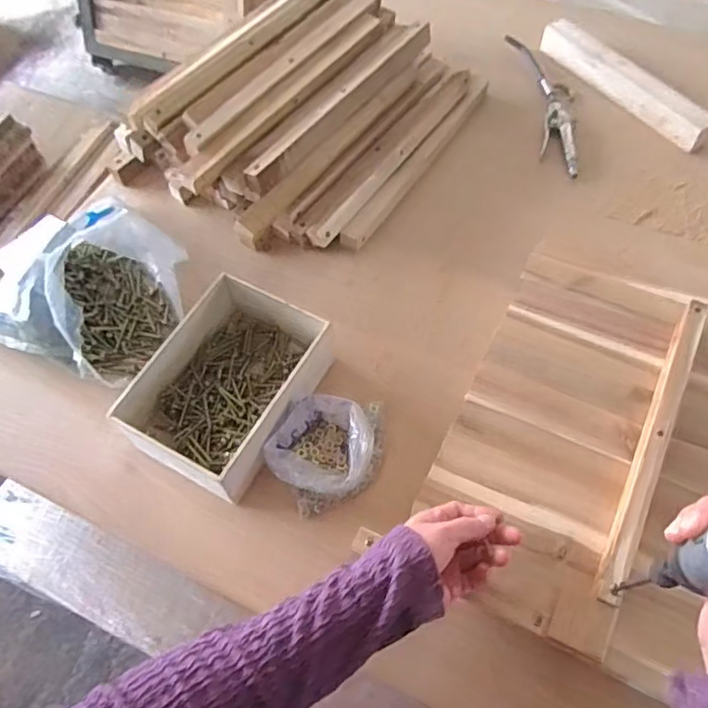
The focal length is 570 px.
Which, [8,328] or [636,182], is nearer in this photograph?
[8,328]

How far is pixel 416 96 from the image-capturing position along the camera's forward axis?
2.631 ft

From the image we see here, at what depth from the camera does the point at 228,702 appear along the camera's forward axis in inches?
13.35

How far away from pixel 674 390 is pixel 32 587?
0.692 metres

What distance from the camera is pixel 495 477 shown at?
0.537m

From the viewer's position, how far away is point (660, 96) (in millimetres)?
805

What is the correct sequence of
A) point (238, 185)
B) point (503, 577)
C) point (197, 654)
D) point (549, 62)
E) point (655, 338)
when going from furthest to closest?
point (549, 62) > point (238, 185) > point (655, 338) > point (503, 577) > point (197, 654)

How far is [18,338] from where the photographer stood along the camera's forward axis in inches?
24.61

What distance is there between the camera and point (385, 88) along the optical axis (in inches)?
30.38

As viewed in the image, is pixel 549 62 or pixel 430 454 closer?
pixel 430 454

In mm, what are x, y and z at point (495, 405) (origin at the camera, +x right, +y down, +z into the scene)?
(142, 57, 578)

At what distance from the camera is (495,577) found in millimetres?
503

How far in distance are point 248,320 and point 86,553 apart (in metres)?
0.309

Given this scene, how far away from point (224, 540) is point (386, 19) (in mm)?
703

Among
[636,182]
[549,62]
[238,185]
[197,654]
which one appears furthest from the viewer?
[549,62]

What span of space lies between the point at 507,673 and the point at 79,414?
1.623 feet

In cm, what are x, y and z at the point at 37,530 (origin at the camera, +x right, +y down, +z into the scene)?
(-35.4, 20.2, 62.3)

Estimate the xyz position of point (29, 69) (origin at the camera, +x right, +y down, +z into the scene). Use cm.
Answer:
(-125.0, -106.8, 235.6)

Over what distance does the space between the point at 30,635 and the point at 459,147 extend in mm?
1347

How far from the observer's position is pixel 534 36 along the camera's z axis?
2.986ft

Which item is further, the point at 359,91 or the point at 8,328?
the point at 359,91

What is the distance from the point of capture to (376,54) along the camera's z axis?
2.514 feet

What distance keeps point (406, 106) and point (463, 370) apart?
0.389 m
